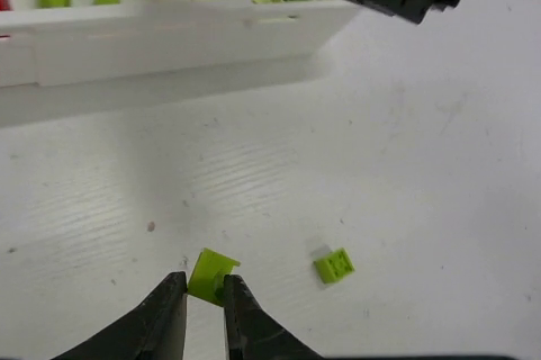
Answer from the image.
To grasp the loose green lego, what opening width is needed? Answer in cm. Answer: 2.2 cm.
